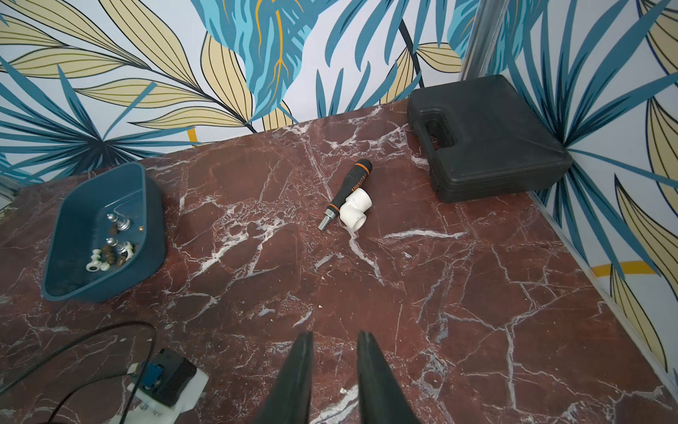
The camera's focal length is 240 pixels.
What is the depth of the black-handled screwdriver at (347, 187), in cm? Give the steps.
True size ~ 14.8 cm
Edge pixels: (318, 227), (368, 160)
Size in pixels = sqrt((368 - 318)**2 + (227 - 160)**2) = 84 px
Depth = focal length * true size / size in pixels = 240 * 14.8 / 84 = 42.3 cm
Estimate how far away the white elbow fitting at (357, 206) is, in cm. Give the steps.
True size ~ 6.2 cm
Edge pixels: (346, 225), (366, 192)
Size in pixels = sqrt((366 - 346)**2 + (225 - 192)**2) = 39 px
Depth = focal length * true size / size in pixels = 240 * 6.2 / 39 = 38.2 cm
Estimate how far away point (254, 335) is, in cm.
35.1
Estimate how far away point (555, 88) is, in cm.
37.7
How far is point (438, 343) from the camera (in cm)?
31.3
